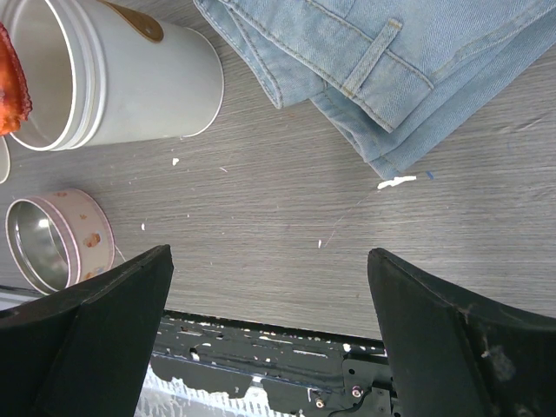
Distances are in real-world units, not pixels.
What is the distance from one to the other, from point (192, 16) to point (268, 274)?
0.879ft

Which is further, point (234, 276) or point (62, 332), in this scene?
point (234, 276)

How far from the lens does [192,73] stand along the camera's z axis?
0.290 meters

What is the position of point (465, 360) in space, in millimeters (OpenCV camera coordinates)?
(42, 32, 74)

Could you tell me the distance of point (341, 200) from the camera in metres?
0.304

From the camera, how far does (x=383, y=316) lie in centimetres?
12.8

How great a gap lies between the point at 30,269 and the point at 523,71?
0.596 meters

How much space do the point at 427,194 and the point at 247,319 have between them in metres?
0.239

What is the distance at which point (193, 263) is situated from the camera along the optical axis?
1.340 feet

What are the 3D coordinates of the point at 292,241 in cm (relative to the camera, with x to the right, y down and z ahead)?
(1.9, 2.8, 33.8)

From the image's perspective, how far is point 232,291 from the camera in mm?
392

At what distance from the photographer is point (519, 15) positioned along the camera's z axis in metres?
0.196

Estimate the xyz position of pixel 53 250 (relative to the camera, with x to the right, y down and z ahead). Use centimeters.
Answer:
(-33.0, 5.7, 50.7)

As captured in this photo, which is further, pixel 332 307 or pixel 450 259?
pixel 332 307

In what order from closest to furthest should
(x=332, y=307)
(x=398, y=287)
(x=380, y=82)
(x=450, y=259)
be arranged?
1. (x=398, y=287)
2. (x=380, y=82)
3. (x=450, y=259)
4. (x=332, y=307)

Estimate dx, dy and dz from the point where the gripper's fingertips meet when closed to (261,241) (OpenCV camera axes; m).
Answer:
(-0.011, 0.013, 0.206)

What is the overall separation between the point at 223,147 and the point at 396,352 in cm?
27.4

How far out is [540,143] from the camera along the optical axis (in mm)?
230

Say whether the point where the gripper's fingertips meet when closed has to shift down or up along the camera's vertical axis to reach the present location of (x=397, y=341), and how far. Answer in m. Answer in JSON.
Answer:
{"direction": "down", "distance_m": 0.026}

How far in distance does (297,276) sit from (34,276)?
38.6 centimetres

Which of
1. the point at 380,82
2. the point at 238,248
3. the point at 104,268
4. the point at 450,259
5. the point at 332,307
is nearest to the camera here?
the point at 380,82

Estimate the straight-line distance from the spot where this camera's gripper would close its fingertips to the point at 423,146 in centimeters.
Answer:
15.9

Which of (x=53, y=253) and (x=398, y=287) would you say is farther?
(x=53, y=253)

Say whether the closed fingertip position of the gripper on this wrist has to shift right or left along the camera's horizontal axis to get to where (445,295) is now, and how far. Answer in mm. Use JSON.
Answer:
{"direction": "right", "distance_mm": 47}

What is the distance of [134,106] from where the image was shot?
0.809 feet

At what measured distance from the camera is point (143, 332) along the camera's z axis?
11.8 centimetres

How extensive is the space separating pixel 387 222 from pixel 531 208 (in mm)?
101
